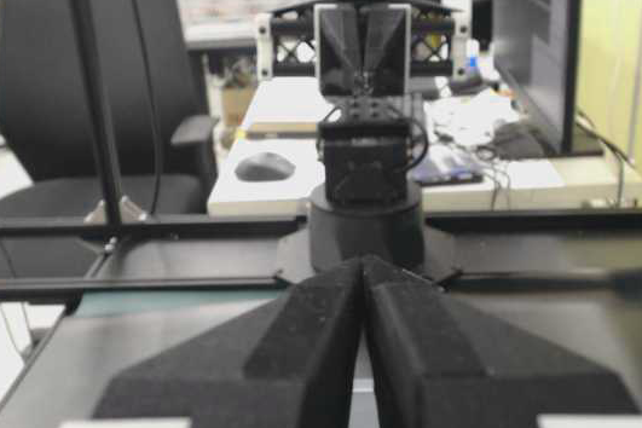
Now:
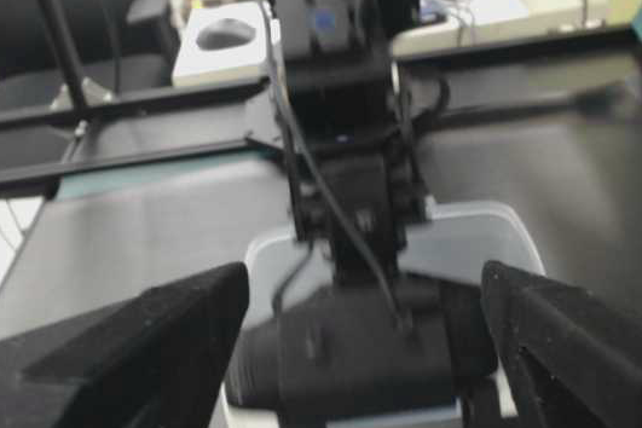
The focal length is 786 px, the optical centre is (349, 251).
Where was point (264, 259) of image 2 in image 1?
hidden
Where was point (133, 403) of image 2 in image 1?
on the gripper
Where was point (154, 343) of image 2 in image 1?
on the gripper
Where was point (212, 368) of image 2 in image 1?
on the gripper
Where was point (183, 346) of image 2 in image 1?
on the gripper
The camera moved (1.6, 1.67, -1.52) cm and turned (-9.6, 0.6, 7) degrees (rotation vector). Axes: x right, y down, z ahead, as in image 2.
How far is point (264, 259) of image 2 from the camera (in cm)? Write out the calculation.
Match in image 1: hidden, so can't triangulate
Depth by eye ≈ 51.4 cm
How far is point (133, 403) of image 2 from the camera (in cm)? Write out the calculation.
Match in image 1: it moves with the camera, so can't triangulate
Depth by eye ≈ 10.0 cm
